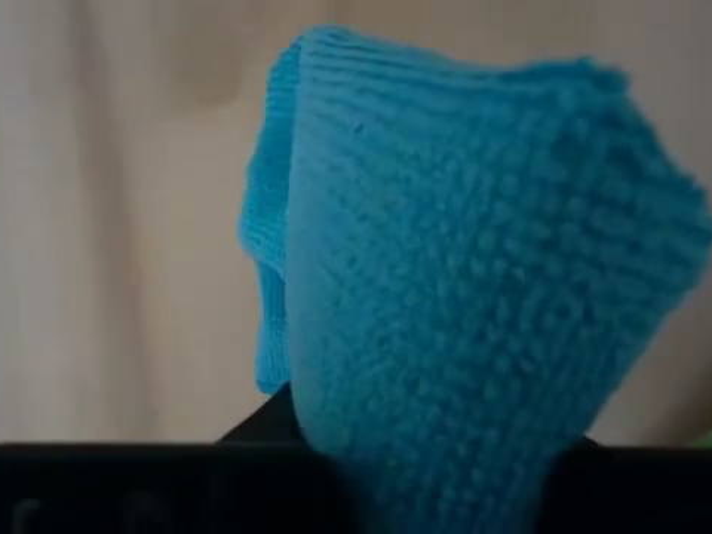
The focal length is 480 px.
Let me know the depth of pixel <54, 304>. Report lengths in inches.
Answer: approx. 9.6 in
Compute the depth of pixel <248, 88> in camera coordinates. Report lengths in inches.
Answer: approx. 8.2 in
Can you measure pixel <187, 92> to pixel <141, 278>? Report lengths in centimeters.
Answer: approx. 8.9 cm
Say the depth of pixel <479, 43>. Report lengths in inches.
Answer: approx. 7.0 in
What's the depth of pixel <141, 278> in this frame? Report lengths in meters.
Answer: approx. 0.226 m
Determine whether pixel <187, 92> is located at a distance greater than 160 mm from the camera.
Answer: yes
